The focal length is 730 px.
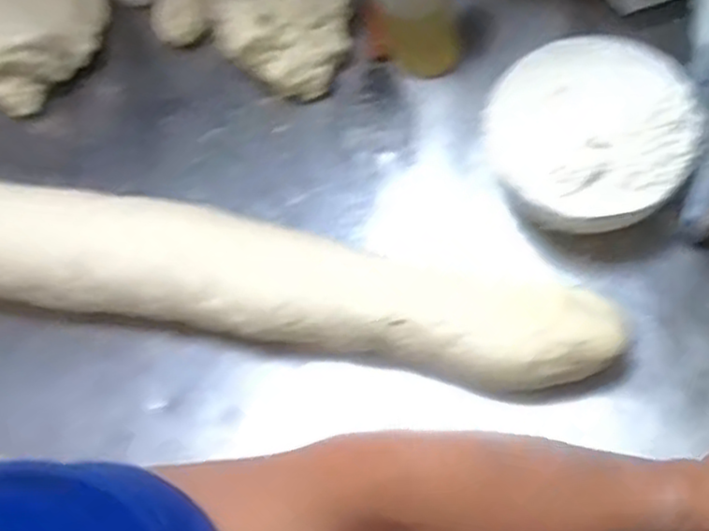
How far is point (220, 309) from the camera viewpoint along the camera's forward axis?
0.69 meters

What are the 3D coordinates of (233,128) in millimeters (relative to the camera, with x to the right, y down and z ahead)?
(-117, -137, 843)

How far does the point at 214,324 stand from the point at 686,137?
0.45 meters

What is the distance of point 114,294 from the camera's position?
726 mm

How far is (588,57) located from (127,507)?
1.847ft

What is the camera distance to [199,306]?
0.69 metres

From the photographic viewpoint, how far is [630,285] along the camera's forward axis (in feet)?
2.18

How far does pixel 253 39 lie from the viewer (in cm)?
82.0

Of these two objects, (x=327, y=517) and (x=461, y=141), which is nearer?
(x=327, y=517)

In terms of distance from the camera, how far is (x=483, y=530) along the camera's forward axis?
34.5 centimetres

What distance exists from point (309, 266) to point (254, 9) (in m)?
0.28

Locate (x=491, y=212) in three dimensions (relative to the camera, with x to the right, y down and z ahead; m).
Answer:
(0.142, -0.053, 0.743)

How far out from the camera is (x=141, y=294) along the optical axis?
710mm

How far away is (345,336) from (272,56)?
32.9 centimetres

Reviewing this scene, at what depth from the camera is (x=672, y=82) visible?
634 millimetres

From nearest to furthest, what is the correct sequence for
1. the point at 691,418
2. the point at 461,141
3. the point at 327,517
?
the point at 327,517 → the point at 691,418 → the point at 461,141

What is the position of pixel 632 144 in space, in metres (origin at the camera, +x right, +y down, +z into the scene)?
(0.243, -0.106, 0.621)

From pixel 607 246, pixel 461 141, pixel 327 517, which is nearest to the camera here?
pixel 327 517

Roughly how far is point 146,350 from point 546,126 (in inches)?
17.13

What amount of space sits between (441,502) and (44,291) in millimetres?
527

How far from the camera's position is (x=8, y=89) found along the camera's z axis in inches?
35.54

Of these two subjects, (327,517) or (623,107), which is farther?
(623,107)

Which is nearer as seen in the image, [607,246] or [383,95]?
[607,246]
